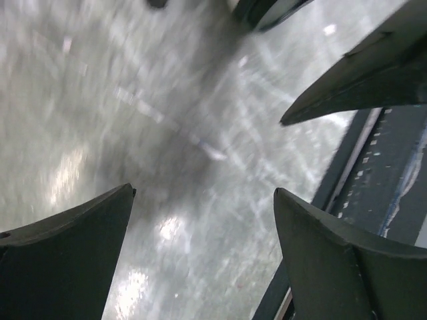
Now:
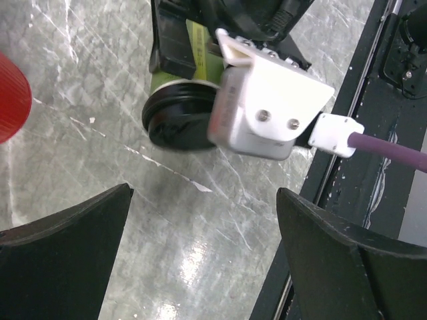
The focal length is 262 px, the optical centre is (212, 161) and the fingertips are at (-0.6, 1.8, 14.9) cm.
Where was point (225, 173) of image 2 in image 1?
[245, 137]
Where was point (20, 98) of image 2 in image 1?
out of view
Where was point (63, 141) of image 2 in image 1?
[23, 70]
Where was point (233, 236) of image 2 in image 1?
[247, 216]
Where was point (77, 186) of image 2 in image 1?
[44, 138]
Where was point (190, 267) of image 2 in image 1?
[193, 251]
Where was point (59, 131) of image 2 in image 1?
[15, 57]
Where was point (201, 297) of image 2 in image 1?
[203, 287]
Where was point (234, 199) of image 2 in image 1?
[252, 171]
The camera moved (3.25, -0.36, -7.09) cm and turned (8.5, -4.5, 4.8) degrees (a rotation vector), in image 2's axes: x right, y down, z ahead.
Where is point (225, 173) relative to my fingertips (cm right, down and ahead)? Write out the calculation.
In image 1: (245, 137)
Lens distortion: small
With the camera's turn undone = (245, 137) rotated by (-8.5, 4.5, -4.8) degrees = (266, 172)
Shift in x = 266 - 225 = 41 px
Pixels from centre = 266 - 212 = 54 px
Depth = (focal length · move right - pixels from centre · move ahead) / shift = (262 · 3.25 - 54 · (-7.09)) / 41 = (851.5 - (-382.86)) / 41 = 1234.36 / 41 = 30.1 cm
Right of the camera = (x - centre x) · depth / focal length = (225 - 212) · 30.1 / 262 = 1.5 cm
Down from the camera = (y - centre y) · depth / focal length = (173 - 161) · 30.1 / 262 = 1.4 cm
Offset = (right, down, depth) - fingertips = (1.5, 1.4, 30.1) - (-0.6, 1.8, 14.9) = (2.1, -0.4, 15.2) cm
Would the fingertips close on that exact spot? no
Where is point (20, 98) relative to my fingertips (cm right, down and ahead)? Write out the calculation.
In image 1: out of view, so can't triangulate
Estimated depth ≈ 24.6 cm
Right of the camera ≈ -18.3 cm
Down from the camera ≈ -6.0 cm
Offset = (right, down, depth) - fingertips = (-18.3, -6.0, 24.6) - (-0.6, 1.8, 14.9) = (-17.7, -7.8, 9.7) cm
Would the fingertips close on that exact spot? no
